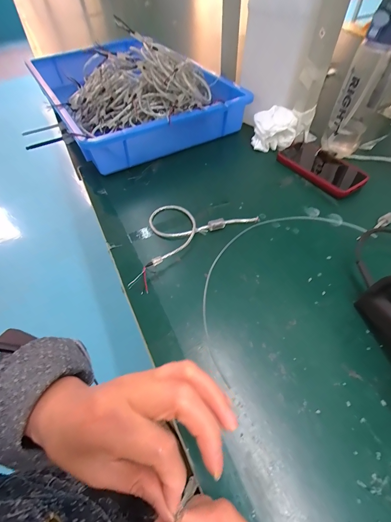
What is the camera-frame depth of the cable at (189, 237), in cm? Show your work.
Edge pixels: (144, 290), (258, 217)
True size across the view ≈ 22.2 cm
Size in the image = sqrt((258 - 144)^2 + (290 - 217)^2) = 135 px
Focal length ≈ 260 px
Depth = focal length * true size / size in the image = 260 * 22.2 / 135 = 42.8 cm
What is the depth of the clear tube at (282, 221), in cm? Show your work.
Edge pixels: (360, 226), (224, 384)
True size across the view ≈ 31.1 cm
Size in the image = sqrt((360 - 224)^2 + (384 - 226)^2) = 208 px
Depth = focal length * true size / size in the image = 260 * 31.1 / 208 = 38.9 cm
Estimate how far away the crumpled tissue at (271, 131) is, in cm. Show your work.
Edge pixels: (274, 105), (274, 150)
True size across the view ≈ 9.6 cm
Size in the image = 150 - 105 = 45 px
Depth = focal length * true size / size in the image = 260 * 9.6 / 45 = 55.5 cm
